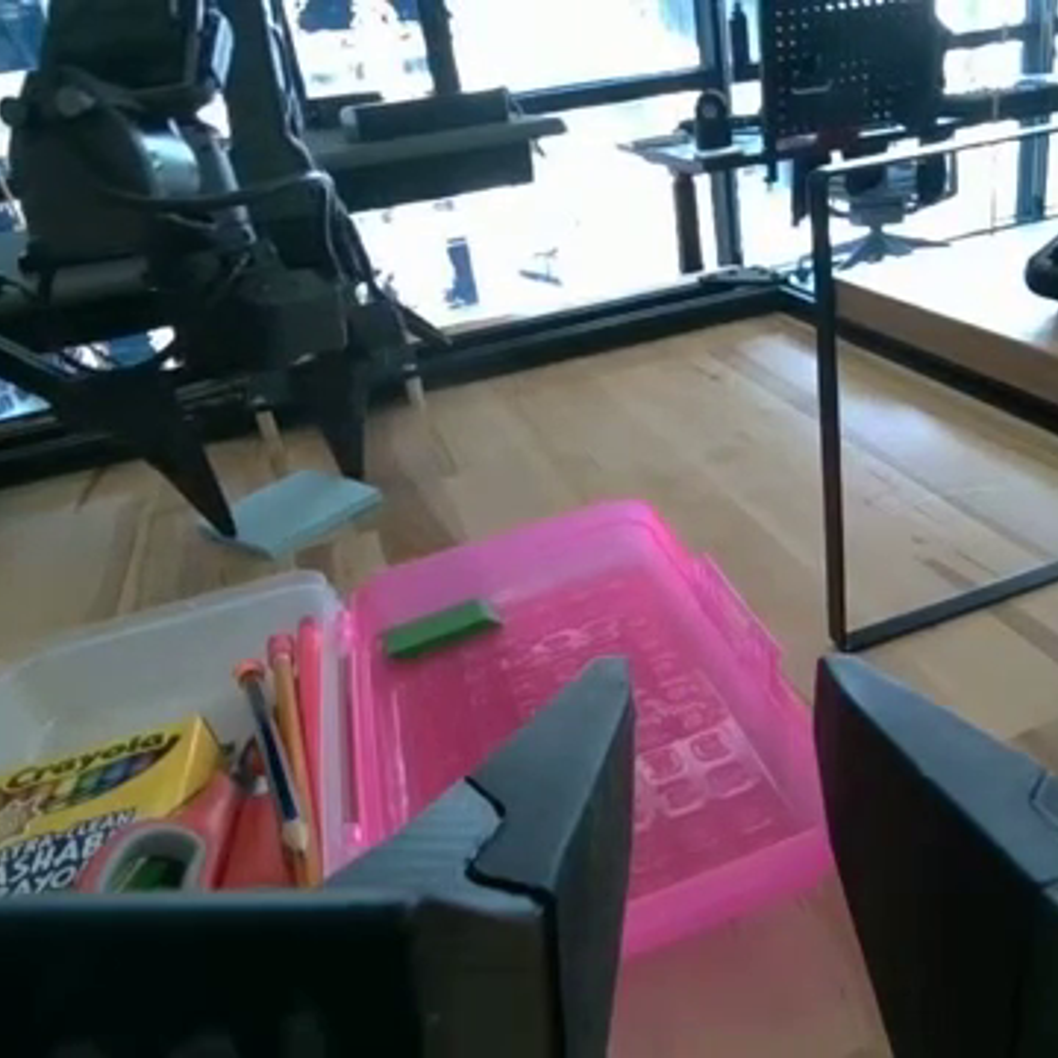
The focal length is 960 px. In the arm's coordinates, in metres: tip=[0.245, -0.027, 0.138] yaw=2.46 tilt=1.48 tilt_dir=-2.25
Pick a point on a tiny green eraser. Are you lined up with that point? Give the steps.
Tiny green eraser: pixel (468, 618)
Where the gripper would land if lowered straight down: below the image
Error right in the image ≈ -0.104 m
Error up in the image ≈ 0.260 m
Image right, in the arm's axes = (cos(yaw), sin(yaw)) = (cos(2.46), sin(2.46)) = (-0.777, 0.630)
Image up, in the arm's axes = (-sin(yaw), cos(yaw)) = (-0.630, -0.777)
Move = error right · image right + error up · image up = -0.104 · (-0.777, 0.630) + 0.260 · (-0.630, -0.777) = (-0.083, -0.268) m
Target = tip + move = (0.245, -0.027) + (-0.083, -0.268) = (0.162, -0.295) m
Length of the move = √((-0.083)² + (-0.268)²) = 0.281 m
Lined up (within 0.02 m)? 0.281 ≥ 0.02, so no
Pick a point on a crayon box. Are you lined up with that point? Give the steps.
Crayon box: pixel (51, 809)
Where the gripper would land if lowered straight down: below the image
Error right in the image ≈ -0.212 m
Error up in the image ≈ 0.138 m
Image right, in the arm's axes = (cos(yaw), sin(yaw)) = (cos(2.46), sin(2.46)) = (-0.777, 0.630)
Image up, in the arm's axes = (-sin(yaw), cos(yaw)) = (-0.630, -0.777)
Move = error right · image right + error up · image up = -0.212 · (-0.777, 0.630) + 0.138 · (-0.630, -0.777) = (0.078, -0.241) m
Target = tip + move = (0.245, -0.027) + (0.078, -0.241) = (0.323, -0.268) m
Length of the move = √(0.078² + (-0.241)²) = 0.253 m
Lined up (within 0.02 m)? 0.253 ≥ 0.02, so no
